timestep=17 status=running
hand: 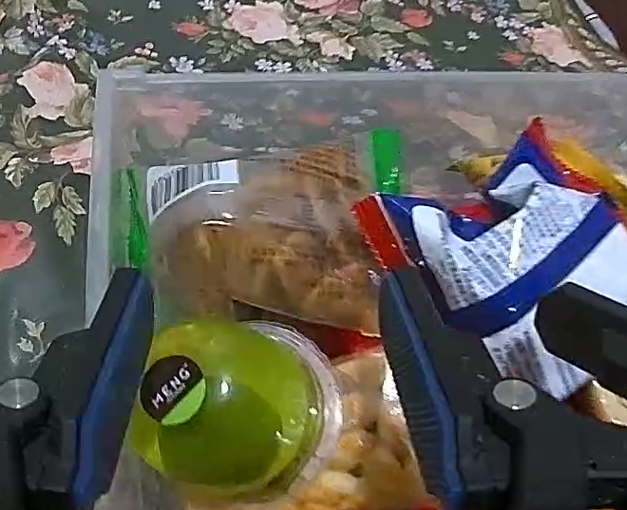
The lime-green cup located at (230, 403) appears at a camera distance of 13 centimeters.
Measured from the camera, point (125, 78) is 17 centimeters away.
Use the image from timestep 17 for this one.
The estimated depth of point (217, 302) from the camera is 17 centimeters.
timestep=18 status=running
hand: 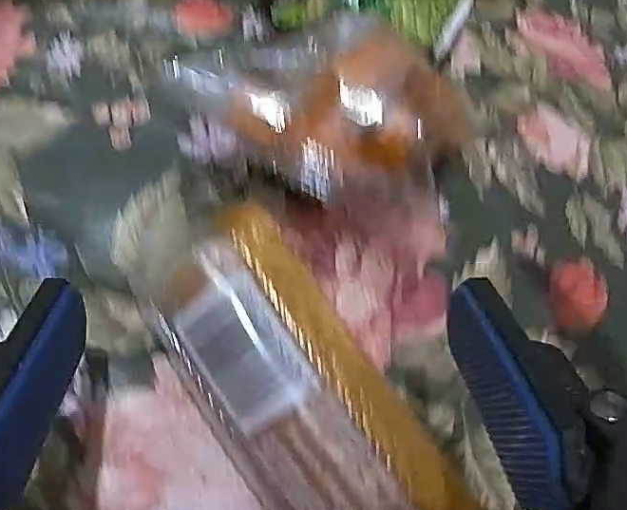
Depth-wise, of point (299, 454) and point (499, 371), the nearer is point (499, 371).
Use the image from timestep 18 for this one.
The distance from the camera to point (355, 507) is 12 centimeters.
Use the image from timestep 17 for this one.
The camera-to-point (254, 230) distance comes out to 17 centimeters.
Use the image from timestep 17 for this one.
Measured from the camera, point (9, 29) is 32 centimeters away.
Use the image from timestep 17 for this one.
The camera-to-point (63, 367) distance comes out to 8 centimeters.
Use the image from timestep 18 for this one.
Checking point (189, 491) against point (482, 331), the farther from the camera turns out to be point (189, 491).
